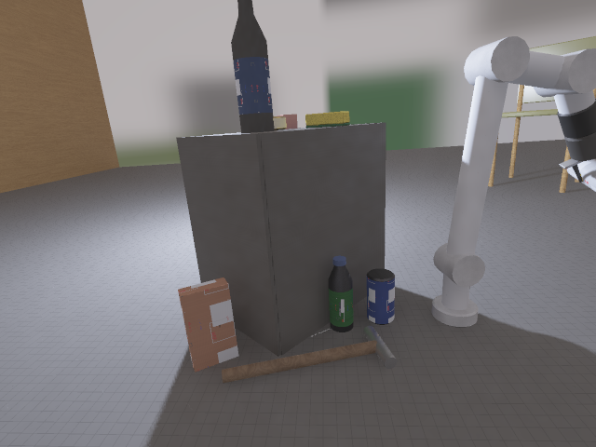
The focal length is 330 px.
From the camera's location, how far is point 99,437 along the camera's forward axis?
21.48 inches

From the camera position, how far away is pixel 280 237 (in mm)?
649

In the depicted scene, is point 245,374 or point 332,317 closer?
point 245,374

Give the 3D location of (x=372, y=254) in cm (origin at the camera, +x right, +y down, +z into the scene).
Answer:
(20.5, 8.6, 90.6)

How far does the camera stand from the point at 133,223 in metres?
1.88

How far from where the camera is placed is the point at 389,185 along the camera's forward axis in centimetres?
240.5

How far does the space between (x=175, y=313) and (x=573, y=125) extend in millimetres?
1036

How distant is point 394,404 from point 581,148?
2.134 feet

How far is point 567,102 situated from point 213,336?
33.74 inches

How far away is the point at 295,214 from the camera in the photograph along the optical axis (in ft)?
2.19

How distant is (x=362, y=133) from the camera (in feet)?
2.58

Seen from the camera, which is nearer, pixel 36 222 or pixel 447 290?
pixel 447 290

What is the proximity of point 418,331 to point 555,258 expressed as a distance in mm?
659

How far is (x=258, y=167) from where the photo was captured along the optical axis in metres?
0.59

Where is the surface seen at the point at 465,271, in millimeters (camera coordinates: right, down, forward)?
(370, 106, 722)

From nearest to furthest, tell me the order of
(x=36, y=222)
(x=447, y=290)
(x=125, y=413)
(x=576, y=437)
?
(x=576, y=437), (x=125, y=413), (x=447, y=290), (x=36, y=222)

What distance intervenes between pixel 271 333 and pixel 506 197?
5.668 feet

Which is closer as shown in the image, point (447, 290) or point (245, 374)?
point (245, 374)

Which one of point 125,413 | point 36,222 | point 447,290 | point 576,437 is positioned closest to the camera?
point 576,437

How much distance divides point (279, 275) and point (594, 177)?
71.2cm

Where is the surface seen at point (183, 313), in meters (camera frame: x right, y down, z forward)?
(-0.222, 0.175, 0.637)

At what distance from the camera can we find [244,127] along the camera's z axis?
2.370ft

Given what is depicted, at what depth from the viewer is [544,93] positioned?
0.68 meters
